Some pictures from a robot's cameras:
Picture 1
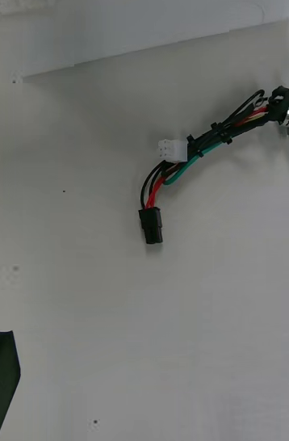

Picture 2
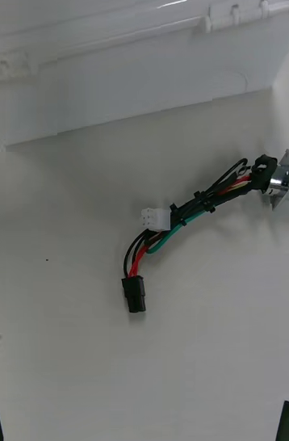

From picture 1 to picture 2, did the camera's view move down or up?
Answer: Up
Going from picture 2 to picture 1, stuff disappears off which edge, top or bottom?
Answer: Top
